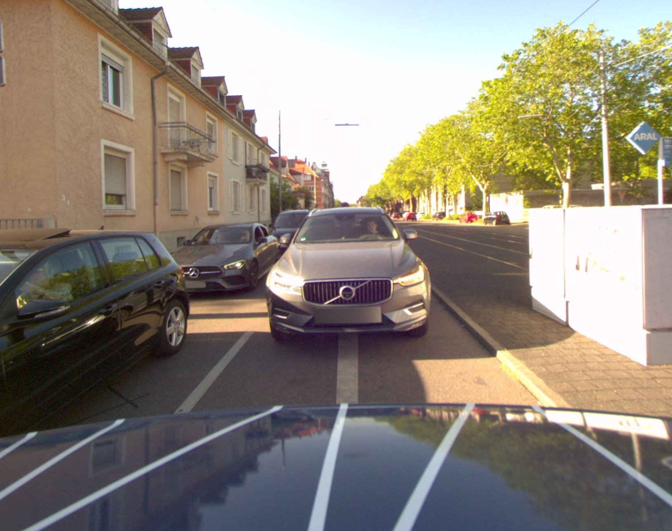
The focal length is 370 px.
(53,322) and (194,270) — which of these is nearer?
(53,322)

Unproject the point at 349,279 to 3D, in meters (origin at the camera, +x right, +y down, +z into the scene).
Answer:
(0.15, 0.14, 4.02)

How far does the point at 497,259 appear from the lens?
11249 millimetres

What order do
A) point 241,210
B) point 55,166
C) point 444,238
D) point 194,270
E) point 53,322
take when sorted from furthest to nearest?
1. point 241,210
2. point 444,238
3. point 55,166
4. point 194,270
5. point 53,322

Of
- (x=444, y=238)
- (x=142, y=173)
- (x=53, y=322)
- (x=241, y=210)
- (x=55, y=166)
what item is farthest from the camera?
(x=241, y=210)

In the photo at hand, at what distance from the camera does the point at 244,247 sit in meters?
8.92

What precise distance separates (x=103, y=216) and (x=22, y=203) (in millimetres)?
1982

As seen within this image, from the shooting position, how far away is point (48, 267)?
9.64 feet

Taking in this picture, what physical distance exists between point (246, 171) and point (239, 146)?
213 cm

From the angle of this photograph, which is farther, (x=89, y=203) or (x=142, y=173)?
(x=142, y=173)

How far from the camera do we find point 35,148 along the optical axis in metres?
9.08

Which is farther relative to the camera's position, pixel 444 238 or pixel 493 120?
pixel 493 120

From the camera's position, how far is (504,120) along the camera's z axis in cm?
2619

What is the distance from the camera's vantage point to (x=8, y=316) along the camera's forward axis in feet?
10.3

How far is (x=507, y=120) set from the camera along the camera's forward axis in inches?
1000

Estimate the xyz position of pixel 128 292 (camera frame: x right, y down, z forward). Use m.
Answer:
(-2.20, 0.27, 4.10)

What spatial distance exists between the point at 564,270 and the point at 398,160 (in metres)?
73.8

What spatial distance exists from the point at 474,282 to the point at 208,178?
1558 centimetres

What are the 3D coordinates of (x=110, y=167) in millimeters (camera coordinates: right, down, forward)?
(-7079, -3126, 11666)

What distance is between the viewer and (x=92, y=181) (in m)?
10.6

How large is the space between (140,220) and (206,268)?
7.52 m

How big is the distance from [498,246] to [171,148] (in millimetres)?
14340

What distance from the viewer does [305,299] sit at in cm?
385
